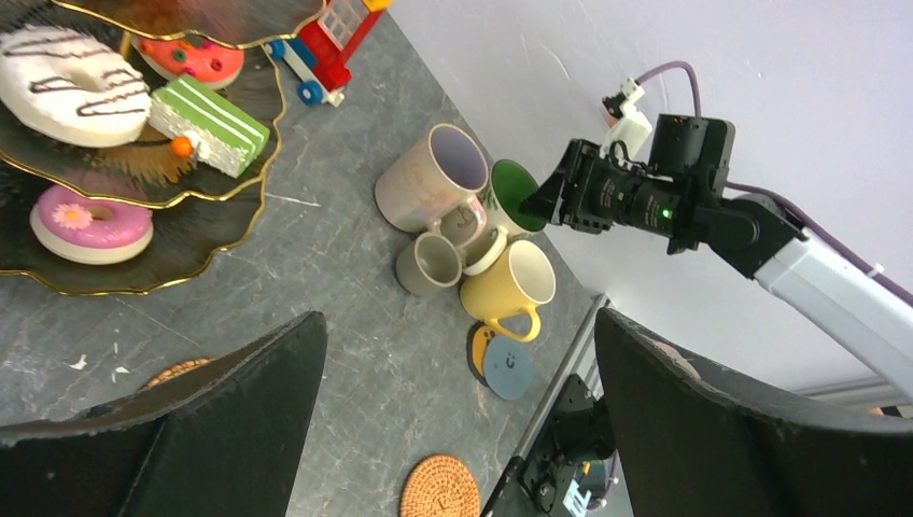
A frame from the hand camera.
- Which way should I jog the tool to line it up with the green cake slice, left or right?
- Left
- How far ahead, along the approach direction, is the three-tier stand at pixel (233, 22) from the gripper fingers?
- 5.6 inches
- Robot self-check: advance 3 inches in gripper direction; still short of the green cake slice?
- Yes
- What side-to-side motion aligns the claw with the three-tier stand?
- 4.1 inches to the left
